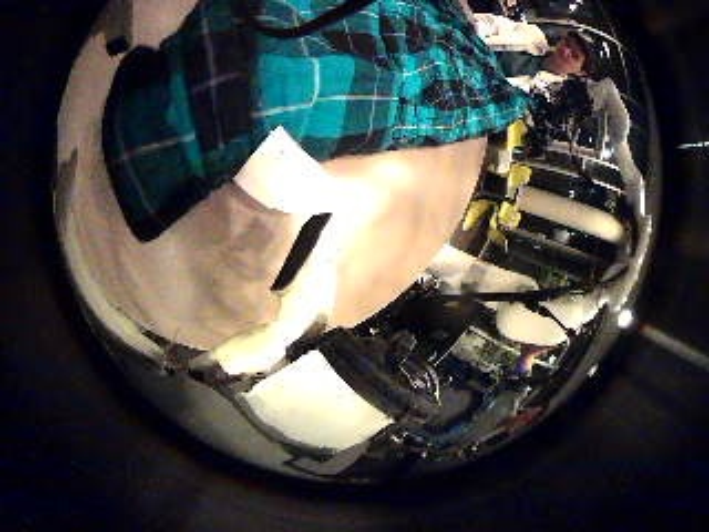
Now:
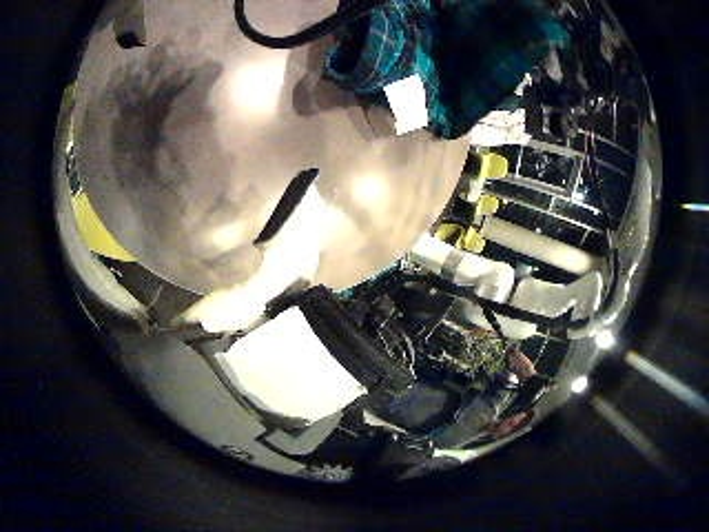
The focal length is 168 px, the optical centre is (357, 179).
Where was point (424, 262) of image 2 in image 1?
[443, 276]
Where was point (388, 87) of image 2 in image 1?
[247, 174]
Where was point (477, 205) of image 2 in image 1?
[508, 176]
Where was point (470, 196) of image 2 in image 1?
[500, 167]
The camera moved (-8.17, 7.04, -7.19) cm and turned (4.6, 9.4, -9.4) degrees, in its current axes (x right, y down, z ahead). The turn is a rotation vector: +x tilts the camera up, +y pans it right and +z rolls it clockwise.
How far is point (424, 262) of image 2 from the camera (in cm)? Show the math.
In image 1: (443, 276)
Lens distortion: too large to triangulate
Depth by eye ≈ 43.9 cm
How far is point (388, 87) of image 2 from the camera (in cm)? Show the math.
In image 1: (247, 174)
Lens distortion: too large to triangulate
Depth by eye ≈ 12.7 cm
